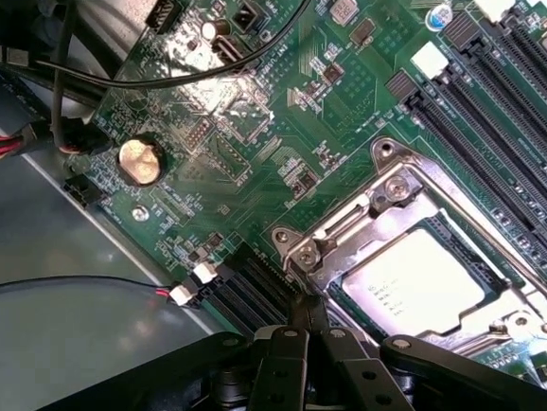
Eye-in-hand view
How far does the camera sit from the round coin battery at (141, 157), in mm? About 162 mm
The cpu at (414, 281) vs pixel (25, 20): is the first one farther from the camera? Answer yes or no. No
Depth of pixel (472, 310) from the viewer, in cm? About 14.3 cm
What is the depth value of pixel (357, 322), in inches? About 6.5 in
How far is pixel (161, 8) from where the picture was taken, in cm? About 13.6 cm
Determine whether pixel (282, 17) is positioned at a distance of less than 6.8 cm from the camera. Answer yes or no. No
